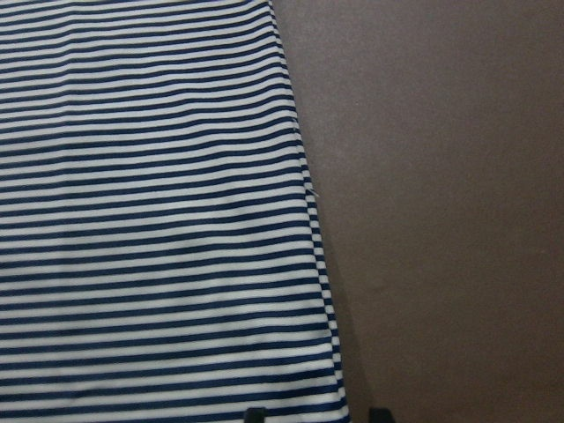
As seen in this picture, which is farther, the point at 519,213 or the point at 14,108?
the point at 14,108

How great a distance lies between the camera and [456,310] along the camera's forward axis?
175 millimetres

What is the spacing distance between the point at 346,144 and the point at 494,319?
0.101 metres

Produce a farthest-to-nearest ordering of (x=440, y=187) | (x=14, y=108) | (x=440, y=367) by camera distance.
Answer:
1. (x=14, y=108)
2. (x=440, y=187)
3. (x=440, y=367)

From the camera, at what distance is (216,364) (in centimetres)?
16.9

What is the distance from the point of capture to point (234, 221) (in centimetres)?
18.8

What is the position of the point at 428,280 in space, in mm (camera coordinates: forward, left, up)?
(179, -64, -31)

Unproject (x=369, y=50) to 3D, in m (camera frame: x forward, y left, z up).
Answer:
(0.214, -0.045, 0.084)

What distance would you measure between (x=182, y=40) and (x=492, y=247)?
0.614 feet

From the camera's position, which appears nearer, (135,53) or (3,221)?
(3,221)

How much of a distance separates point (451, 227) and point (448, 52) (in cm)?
9.4

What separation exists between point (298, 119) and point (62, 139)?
0.389 feet

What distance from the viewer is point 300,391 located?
0.532ft

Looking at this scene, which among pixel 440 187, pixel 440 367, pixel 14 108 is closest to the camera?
pixel 440 367

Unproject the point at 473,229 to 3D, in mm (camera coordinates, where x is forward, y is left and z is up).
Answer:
(184, -86, -9)

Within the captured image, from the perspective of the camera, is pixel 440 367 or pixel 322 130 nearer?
pixel 440 367

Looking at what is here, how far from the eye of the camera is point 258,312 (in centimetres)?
17.5

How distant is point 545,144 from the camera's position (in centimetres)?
19.5

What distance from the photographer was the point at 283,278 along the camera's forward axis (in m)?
0.179

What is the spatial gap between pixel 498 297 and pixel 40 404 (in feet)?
0.650

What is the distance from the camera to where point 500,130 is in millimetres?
198

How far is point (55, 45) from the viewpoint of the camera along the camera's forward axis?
0.224m
